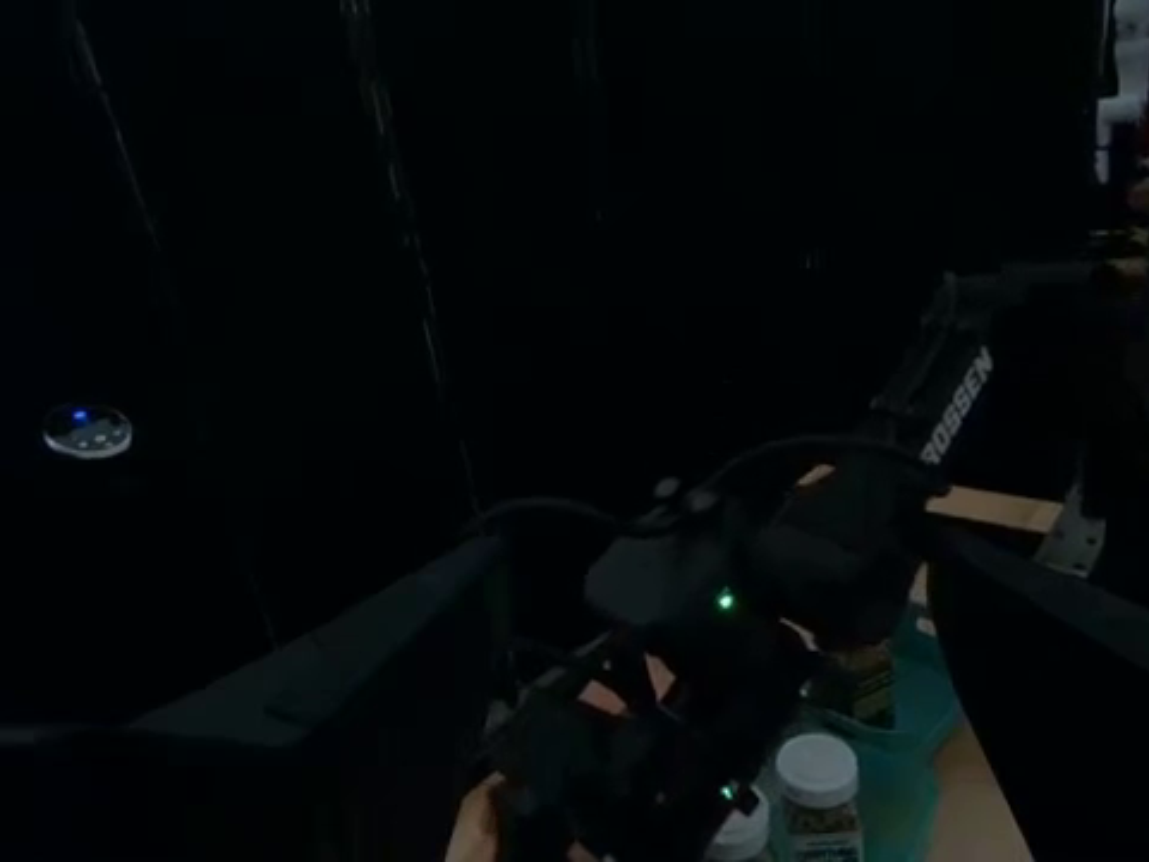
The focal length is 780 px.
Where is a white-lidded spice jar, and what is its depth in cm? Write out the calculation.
Pixel: (815, 762)
Edges: (785, 800), (855, 796)
Span in the image = sqrt((855 - 785)^2 + (800 - 796)^2) = 70 px
Physical span ≈ 3.8 cm
Depth = focal length * physical span / span in the image = 780 * 3.8 / 70 = 42.3 cm
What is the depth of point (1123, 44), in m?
2.201
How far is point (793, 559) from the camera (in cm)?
36.2
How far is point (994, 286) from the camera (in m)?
0.443
